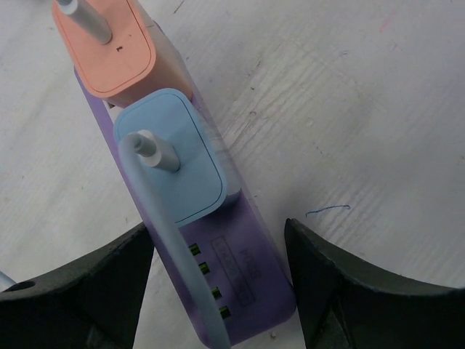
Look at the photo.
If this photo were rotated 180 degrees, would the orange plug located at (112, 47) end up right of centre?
yes
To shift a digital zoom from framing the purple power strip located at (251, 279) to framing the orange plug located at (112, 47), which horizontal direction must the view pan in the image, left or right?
left
